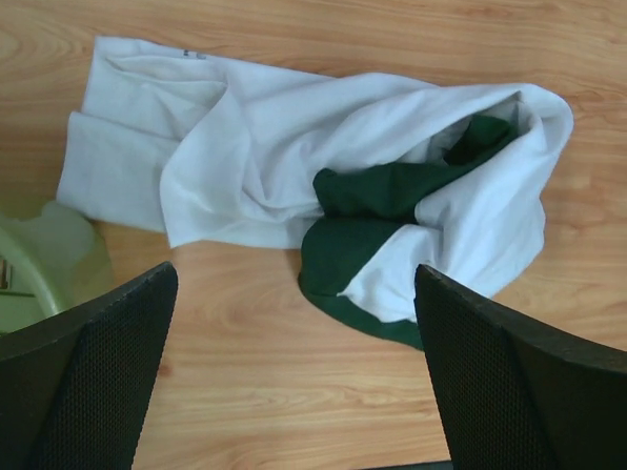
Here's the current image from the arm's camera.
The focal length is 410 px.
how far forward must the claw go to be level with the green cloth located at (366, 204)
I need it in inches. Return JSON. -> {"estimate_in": 5.2}
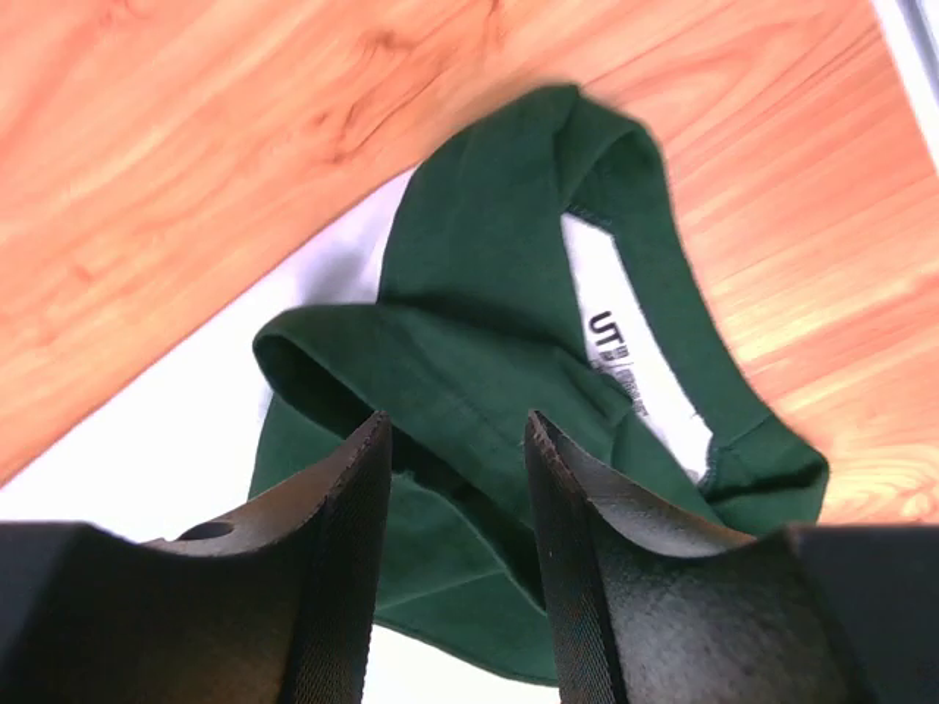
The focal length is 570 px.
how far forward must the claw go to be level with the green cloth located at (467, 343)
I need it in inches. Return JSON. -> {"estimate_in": 2.1}
